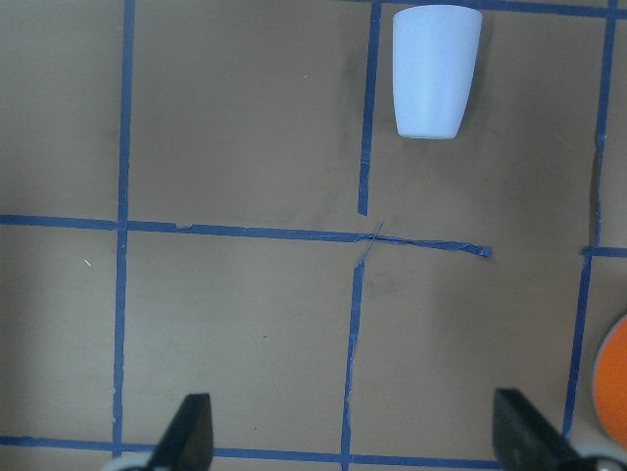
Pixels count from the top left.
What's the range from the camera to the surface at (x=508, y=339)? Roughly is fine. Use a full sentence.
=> The z-distance from the camera to the surface at (x=508, y=339) is 19 inches.
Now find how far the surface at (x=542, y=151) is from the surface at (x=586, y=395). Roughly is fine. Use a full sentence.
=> The real-world distance between the surface at (x=586, y=395) and the surface at (x=542, y=151) is approximately 10 inches.
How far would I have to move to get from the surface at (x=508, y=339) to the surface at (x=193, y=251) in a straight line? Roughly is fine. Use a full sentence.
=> The surface at (x=193, y=251) lies at a distance from the surface at (x=508, y=339) of about 13 inches.
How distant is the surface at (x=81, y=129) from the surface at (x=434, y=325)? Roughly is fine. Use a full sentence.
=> The surface at (x=434, y=325) and the surface at (x=81, y=129) are 16 inches apart.
